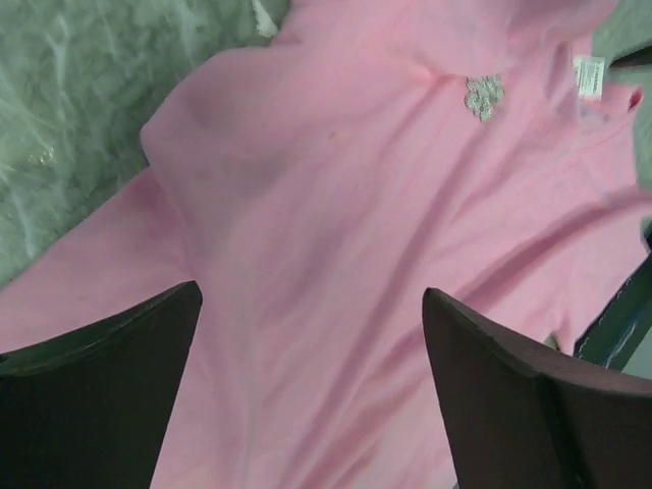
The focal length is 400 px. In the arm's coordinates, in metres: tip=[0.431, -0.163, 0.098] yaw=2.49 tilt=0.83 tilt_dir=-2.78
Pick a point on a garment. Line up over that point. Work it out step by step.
Garment: pixel (324, 182)
Spot straight below the gripper: (239, 251)
Gap right in the picture ≈ 0.053 m
Gap up in the picture ≈ 0.036 m
Picture right, in the arm's axes = (cos(yaw), sin(yaw)) = (cos(2.49), sin(2.49)) = (-0.795, 0.606)
Picture up, in the arm's axes = (-sin(yaw), cos(yaw)) = (-0.606, -0.795)
Move = gap right · picture right + gap up · picture up = 0.053 · (-0.795, 0.606) + 0.036 · (-0.606, -0.795) = (-0.064, 0.003) m
New position = tip + move = (0.431, -0.163) + (-0.064, 0.003) = (0.367, -0.160) m
Length of the move = √((-0.064)² + 0.003²) = 0.064 m
Lined up to begin with (within 0.02 m)? 0.064 ≥ 0.02, so no
